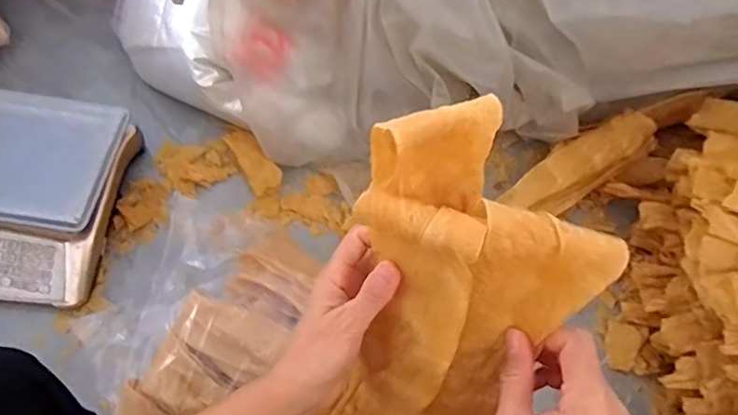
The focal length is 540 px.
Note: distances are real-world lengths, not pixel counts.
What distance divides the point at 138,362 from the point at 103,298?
231 millimetres

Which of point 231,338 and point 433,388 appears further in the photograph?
point 231,338

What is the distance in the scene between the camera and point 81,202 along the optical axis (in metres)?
0.796

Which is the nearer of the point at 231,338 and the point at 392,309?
the point at 392,309

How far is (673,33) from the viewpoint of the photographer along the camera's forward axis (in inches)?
30.69

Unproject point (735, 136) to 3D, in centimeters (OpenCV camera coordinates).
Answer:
(52.8, -10.2, 85.5)

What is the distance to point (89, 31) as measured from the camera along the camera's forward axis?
41.41 inches

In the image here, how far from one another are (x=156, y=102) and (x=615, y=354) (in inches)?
36.63

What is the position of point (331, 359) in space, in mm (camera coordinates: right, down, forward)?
(-26, 99, 342)

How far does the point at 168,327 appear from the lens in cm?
66.5

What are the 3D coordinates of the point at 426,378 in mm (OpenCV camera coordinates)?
(36, 114, 357)

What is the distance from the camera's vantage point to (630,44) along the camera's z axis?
824 mm

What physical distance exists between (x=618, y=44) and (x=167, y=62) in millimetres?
702

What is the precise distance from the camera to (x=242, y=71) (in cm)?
85.0

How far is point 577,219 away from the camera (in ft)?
3.199

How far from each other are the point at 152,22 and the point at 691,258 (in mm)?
880

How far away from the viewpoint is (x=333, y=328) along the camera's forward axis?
1.138ft

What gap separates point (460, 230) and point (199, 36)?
0.692m

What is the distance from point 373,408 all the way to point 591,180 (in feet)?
2.205

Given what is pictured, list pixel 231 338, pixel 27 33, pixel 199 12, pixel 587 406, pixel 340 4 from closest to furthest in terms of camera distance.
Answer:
pixel 587 406
pixel 231 338
pixel 199 12
pixel 340 4
pixel 27 33

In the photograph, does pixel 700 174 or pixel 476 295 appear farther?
pixel 700 174

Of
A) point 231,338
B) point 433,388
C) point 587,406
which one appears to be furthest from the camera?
point 231,338

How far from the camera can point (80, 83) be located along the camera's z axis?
1056 mm
